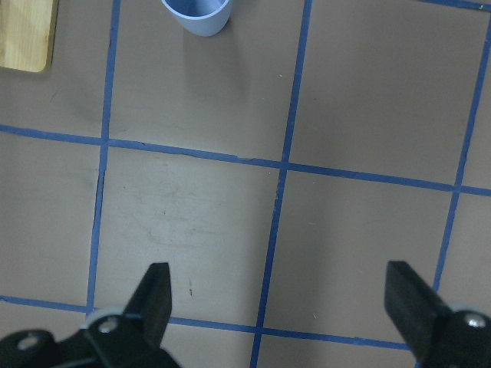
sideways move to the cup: 6.6cm left
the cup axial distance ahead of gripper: 24.2cm
